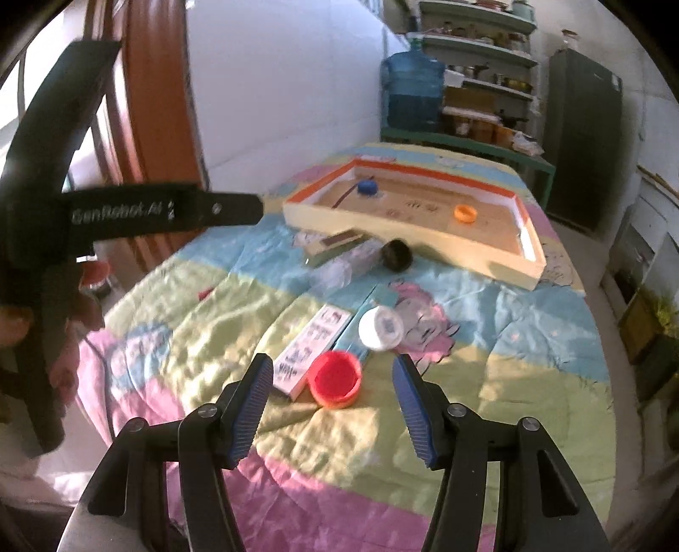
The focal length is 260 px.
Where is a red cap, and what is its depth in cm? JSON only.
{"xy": [335, 374], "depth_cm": 14.6}
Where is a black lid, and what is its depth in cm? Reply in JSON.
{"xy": [397, 255], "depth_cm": 23.5}
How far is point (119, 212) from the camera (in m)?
0.062
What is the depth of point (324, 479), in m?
0.115
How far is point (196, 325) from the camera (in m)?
0.200
